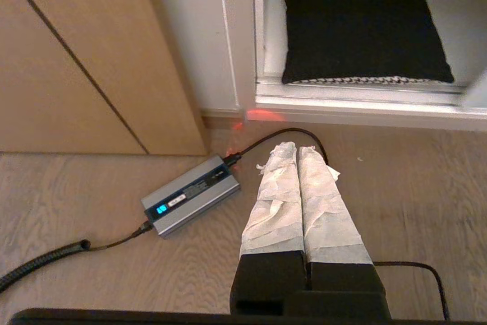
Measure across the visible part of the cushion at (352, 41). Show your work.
Real size ≈ 40.7 cm
Endpoints: (287, 41), (441, 41)
Size in the image = 441 - 287 = 154 px
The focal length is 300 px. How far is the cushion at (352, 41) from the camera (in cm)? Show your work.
Distance from the camera = focal length × real size / size in the image = 300 × 40.7 / 154 = 79.3 cm
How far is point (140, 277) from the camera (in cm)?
67.6
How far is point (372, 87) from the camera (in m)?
0.814
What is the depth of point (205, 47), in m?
0.609
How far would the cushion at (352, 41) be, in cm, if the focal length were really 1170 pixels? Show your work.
Distance from the camera = focal length × real size / size in the image = 1170 × 40.7 / 154 = 309.2 cm
